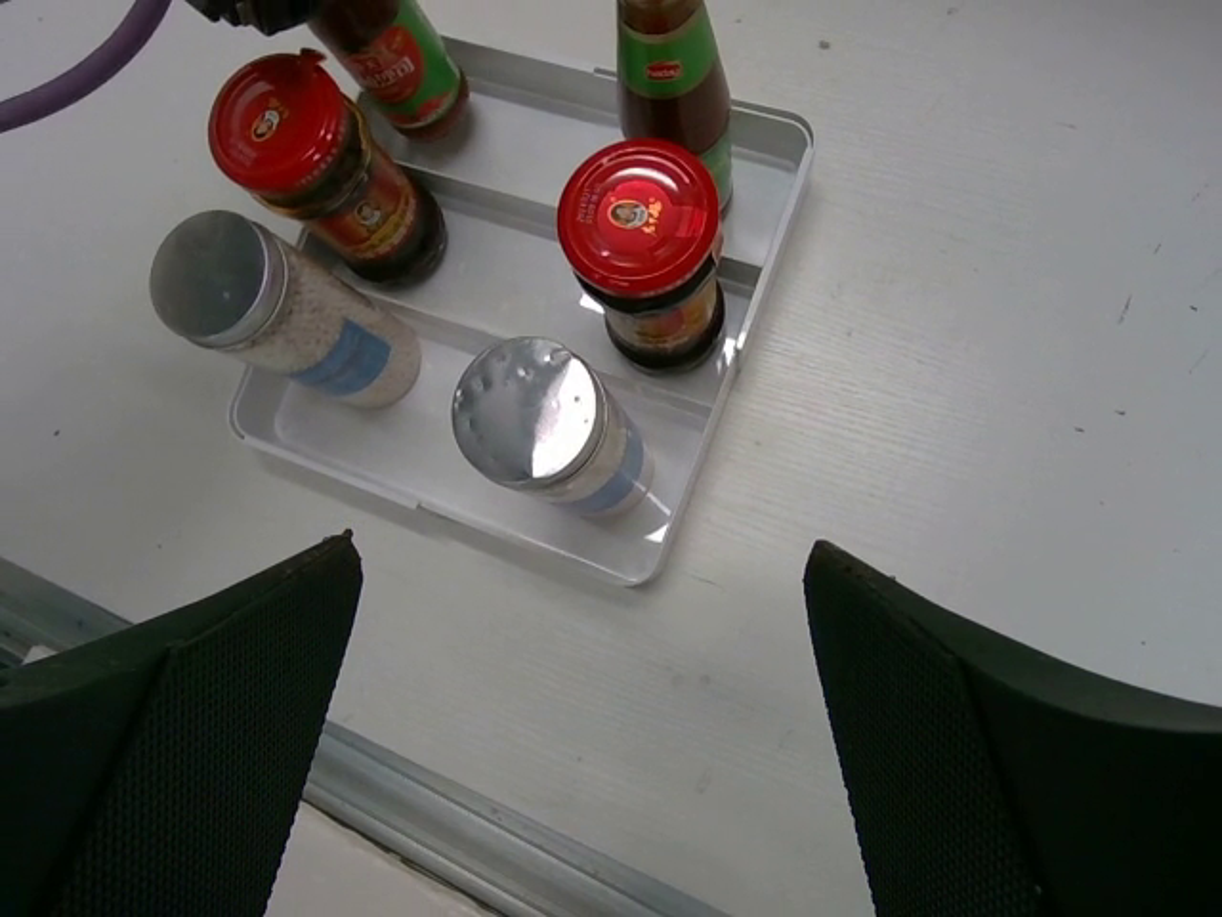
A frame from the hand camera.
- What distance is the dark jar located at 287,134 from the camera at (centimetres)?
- I'd say 33.3 cm.
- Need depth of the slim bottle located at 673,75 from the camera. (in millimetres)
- 303 mm, roughly.
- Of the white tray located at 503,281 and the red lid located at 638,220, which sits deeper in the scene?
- The white tray lies farther out.
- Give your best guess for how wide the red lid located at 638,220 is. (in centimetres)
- Probably around 6.5 cm.
